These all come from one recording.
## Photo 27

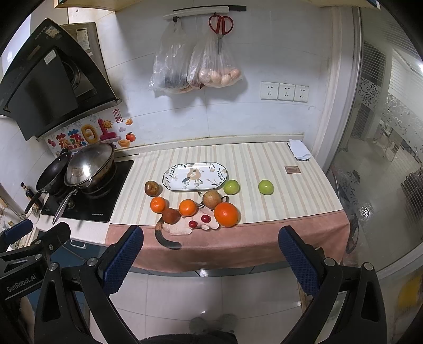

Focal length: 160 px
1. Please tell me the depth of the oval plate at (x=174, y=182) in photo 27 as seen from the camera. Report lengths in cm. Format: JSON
{"result_cm": 70.0}
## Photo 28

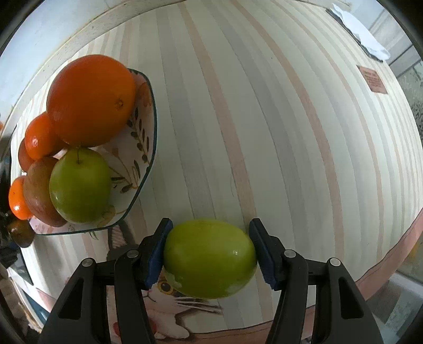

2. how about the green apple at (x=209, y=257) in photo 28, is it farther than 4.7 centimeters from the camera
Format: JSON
{"result": true}
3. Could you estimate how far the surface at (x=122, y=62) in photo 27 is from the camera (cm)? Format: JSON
{"result_cm": 52.0}
